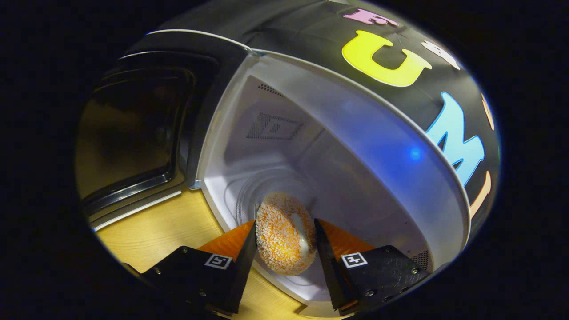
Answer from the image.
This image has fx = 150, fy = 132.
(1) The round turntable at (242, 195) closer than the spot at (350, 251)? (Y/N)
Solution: N
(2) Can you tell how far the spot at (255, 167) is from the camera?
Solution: 25.4 cm
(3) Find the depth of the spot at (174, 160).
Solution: 13.6 cm
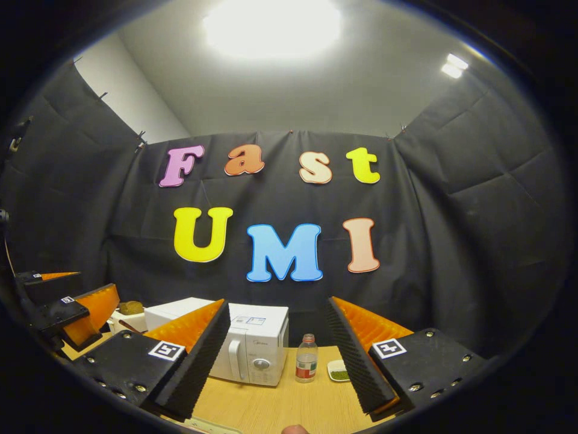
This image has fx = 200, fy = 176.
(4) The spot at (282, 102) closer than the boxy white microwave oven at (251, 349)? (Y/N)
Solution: N
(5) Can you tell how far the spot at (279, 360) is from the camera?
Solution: 38.2 cm
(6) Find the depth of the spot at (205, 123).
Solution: 230.7 cm
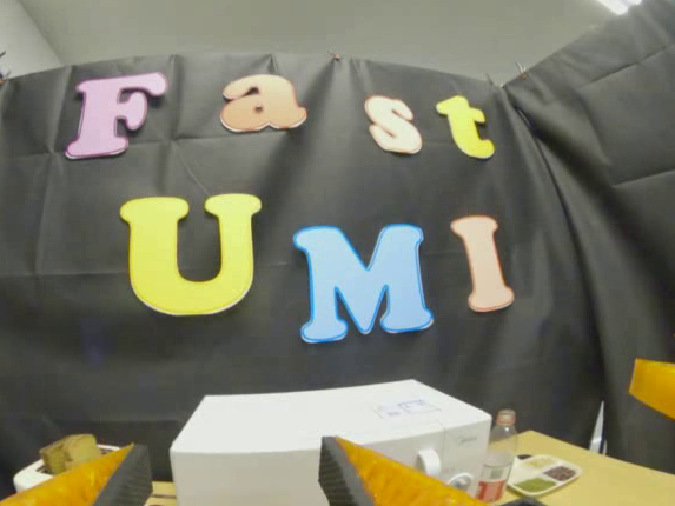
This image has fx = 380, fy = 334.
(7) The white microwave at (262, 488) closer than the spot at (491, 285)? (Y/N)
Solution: Y
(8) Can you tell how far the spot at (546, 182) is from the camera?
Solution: 129.7 cm
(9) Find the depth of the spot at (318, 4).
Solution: 198.1 cm
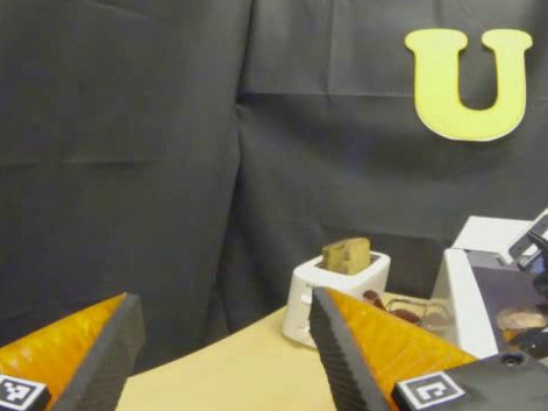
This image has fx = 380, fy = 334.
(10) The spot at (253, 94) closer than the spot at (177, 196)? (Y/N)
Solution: N
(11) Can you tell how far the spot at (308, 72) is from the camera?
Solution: 101.1 cm
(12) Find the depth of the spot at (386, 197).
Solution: 95.5 cm
